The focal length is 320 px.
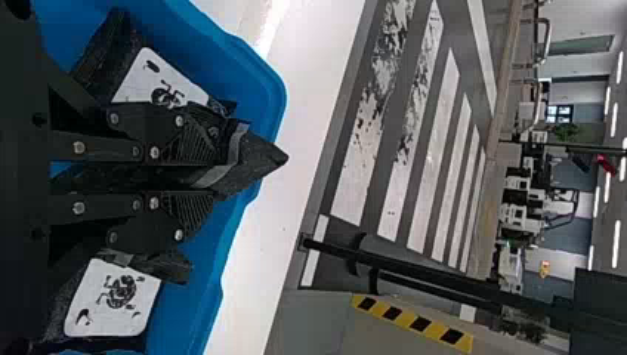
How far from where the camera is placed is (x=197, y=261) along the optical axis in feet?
0.929

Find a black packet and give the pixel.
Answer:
[255, 159]

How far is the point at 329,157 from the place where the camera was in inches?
73.46

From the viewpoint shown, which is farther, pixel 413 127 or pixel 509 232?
pixel 509 232

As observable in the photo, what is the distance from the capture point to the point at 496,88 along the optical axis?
20.633 feet

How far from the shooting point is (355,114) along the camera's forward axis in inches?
81.03

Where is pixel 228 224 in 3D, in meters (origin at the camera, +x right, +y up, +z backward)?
(-0.081, -0.043, -0.288)

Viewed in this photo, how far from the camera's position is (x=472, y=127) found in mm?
4901

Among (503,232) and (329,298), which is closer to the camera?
(329,298)

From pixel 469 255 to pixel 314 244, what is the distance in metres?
5.155

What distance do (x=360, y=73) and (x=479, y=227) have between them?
5.507 meters

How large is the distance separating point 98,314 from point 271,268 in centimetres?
23.5

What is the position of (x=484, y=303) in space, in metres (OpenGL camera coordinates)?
(1.140, -0.881, -2.193)

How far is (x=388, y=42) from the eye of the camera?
7.604 feet

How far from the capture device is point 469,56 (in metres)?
4.295

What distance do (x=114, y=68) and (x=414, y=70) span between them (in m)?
2.854

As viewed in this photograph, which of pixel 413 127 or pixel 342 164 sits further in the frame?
pixel 413 127

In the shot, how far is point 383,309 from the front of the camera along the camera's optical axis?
2.148 m
